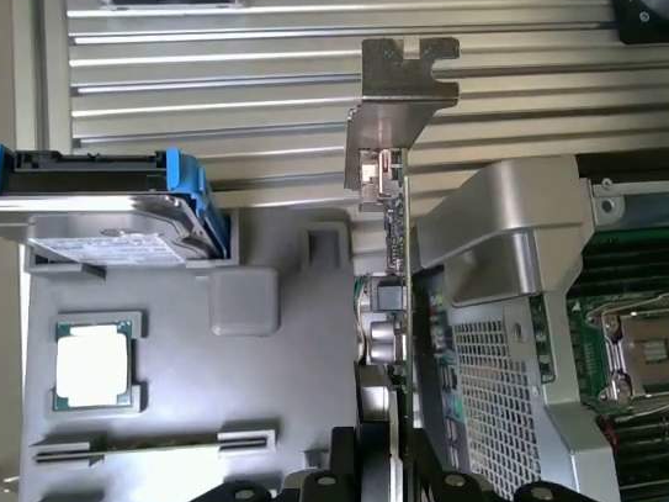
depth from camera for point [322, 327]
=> approximately 33.9 cm
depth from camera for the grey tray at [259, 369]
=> approximately 33.0 cm
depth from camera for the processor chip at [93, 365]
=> approximately 30.5 cm
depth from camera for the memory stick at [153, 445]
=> approximately 31.2 cm
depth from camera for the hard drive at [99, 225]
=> approximately 21.5 cm
